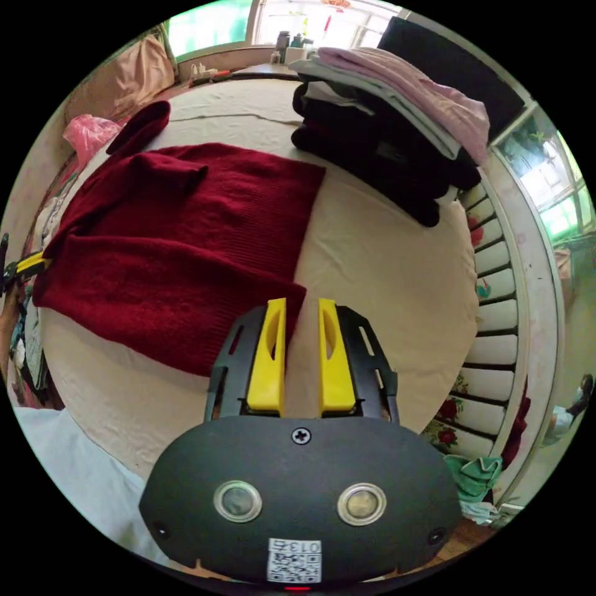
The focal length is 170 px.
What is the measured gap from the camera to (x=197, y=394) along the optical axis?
190 mm

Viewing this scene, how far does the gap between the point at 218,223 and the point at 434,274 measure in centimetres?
39.2

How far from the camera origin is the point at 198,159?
9.06 inches

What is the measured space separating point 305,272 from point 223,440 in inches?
8.52

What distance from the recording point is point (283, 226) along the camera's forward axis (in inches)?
9.29

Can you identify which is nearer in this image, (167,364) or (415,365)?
(167,364)

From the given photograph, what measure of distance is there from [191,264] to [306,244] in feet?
0.527

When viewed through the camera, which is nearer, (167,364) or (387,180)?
(167,364)

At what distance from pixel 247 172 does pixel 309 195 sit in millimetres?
114

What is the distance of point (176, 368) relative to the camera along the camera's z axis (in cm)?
18.2

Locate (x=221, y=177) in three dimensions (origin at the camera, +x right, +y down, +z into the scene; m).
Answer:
(-0.130, -0.212, 0.231)

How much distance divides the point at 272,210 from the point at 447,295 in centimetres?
36.6

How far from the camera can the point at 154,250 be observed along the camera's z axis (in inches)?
7.43

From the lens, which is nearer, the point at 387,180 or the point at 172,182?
the point at 172,182

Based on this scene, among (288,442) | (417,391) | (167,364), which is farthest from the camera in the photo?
(417,391)

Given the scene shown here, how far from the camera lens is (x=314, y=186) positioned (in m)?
0.256

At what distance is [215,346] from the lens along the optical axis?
0.633ft

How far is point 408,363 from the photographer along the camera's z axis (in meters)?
0.242

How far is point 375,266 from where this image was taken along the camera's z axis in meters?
0.258

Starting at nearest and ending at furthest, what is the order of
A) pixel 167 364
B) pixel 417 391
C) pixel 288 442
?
pixel 288 442 < pixel 167 364 < pixel 417 391

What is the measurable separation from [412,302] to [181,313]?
1.140 feet

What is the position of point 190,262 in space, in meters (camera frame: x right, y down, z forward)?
(-0.142, -0.053, 0.197)

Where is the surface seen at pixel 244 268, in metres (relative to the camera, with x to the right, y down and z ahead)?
(-0.068, -0.043, 0.206)
